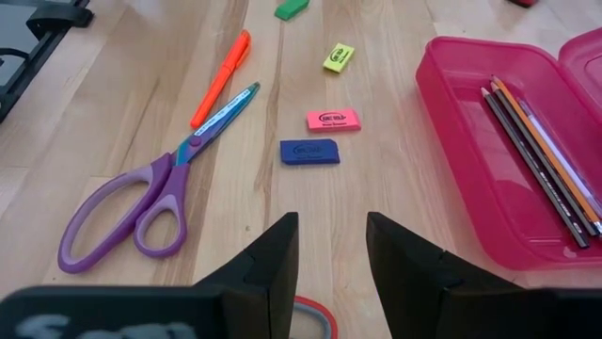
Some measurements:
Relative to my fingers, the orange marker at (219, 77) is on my left.
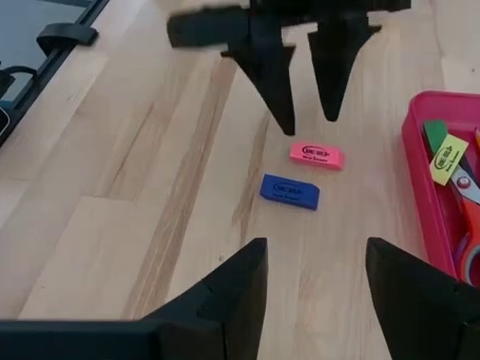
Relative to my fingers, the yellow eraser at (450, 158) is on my right.
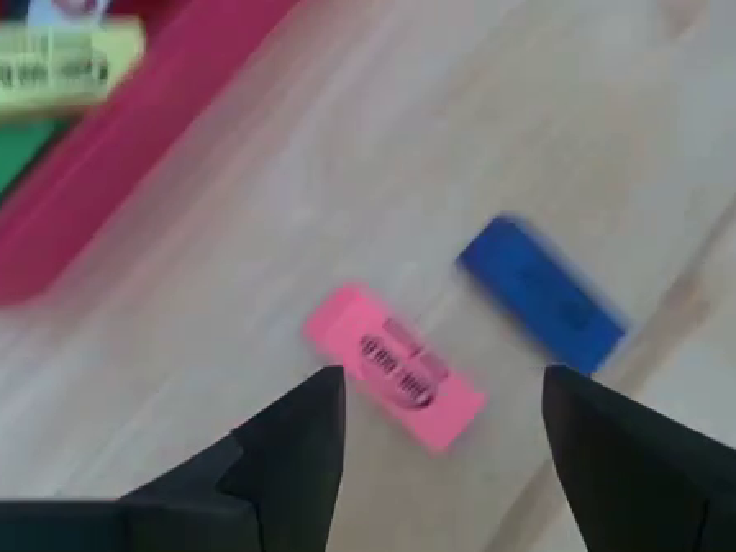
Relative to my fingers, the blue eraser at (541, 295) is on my right.
